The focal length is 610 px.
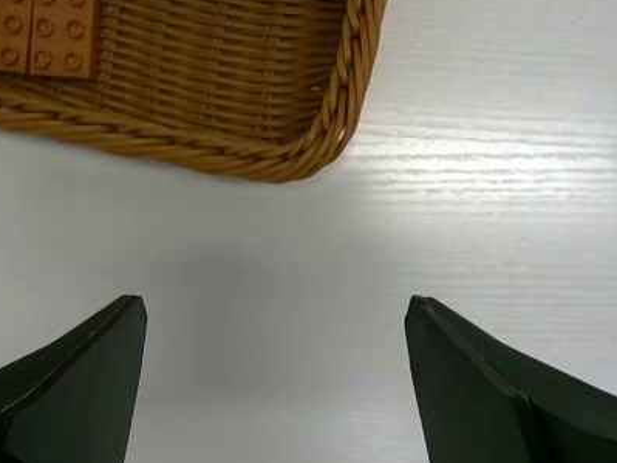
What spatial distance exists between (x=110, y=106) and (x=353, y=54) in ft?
0.444

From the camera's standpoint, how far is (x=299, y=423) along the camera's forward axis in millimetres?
324

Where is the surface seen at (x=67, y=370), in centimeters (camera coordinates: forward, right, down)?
(9.4, -3.8, 2.2)

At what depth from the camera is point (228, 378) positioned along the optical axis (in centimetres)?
32.4

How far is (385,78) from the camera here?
1.012 ft

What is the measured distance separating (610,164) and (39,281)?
30.4 cm

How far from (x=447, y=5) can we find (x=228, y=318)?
0.195 m

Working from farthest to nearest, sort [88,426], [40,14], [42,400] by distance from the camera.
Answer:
[40,14], [88,426], [42,400]

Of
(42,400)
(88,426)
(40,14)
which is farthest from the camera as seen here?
(40,14)

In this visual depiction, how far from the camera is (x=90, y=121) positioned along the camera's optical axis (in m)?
0.260

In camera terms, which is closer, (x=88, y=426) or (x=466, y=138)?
(x=88, y=426)

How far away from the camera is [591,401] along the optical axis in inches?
3.30

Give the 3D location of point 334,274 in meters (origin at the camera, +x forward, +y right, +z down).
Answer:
(0.317, 0.013, 0.022)

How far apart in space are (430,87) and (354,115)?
0.074 metres

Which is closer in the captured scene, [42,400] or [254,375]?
[42,400]

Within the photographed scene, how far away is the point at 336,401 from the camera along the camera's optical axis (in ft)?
1.058

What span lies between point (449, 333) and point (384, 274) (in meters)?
0.201

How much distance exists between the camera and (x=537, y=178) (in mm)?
309

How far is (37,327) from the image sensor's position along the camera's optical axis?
1.077 feet

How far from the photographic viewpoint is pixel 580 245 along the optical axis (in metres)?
0.311

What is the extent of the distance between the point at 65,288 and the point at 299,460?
156 mm

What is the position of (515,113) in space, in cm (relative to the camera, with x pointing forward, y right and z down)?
(30.7, 10.4, -5.9)

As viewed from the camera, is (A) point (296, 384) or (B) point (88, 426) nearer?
(B) point (88, 426)
